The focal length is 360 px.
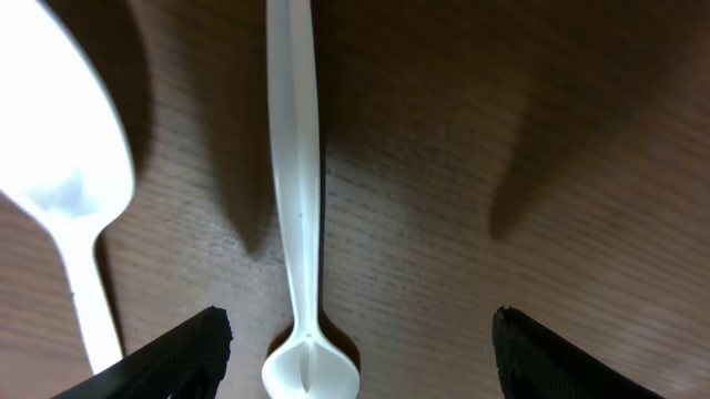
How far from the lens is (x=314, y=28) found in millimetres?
78

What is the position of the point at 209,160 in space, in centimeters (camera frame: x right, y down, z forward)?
(-3.9, -1.0, 9.4)

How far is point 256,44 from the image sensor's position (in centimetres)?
7.9

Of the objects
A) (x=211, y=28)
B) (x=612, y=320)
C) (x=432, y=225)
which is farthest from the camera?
(x=612, y=320)

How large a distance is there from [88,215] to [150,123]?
35 millimetres

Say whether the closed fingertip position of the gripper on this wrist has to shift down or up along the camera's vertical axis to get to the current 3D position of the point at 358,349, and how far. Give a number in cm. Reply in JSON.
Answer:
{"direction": "down", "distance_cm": 2.3}

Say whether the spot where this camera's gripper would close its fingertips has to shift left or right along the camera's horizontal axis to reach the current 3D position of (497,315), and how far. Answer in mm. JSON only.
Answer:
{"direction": "right", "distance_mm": 38}

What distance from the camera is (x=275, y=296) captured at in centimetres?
12.0

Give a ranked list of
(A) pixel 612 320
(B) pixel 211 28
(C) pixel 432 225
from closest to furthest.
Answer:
(B) pixel 211 28 → (C) pixel 432 225 → (A) pixel 612 320

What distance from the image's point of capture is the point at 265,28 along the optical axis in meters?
0.078

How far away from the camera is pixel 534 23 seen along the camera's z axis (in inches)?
3.07

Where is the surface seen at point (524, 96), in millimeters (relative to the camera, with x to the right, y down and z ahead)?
(40, -25, 86)

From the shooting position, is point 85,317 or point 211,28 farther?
point 85,317

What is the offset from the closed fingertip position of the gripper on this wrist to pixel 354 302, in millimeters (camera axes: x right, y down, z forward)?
(0, 1, 27)

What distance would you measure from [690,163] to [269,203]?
0.116 meters

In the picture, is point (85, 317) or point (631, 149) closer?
point (631, 149)

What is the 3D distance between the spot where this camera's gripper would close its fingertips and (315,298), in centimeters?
2.8

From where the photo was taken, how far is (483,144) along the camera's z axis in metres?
0.093

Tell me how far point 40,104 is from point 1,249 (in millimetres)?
58

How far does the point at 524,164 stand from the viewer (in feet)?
0.315

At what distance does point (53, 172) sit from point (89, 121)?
0.066 feet

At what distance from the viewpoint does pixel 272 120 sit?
8.8cm

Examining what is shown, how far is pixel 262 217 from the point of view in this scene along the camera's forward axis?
103 millimetres

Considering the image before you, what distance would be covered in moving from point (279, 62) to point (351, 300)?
78 millimetres

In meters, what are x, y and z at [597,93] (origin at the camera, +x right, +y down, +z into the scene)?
(0.058, -0.026, 0.086)

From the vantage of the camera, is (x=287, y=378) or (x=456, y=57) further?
(x=287, y=378)

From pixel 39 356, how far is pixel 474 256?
16.4 cm
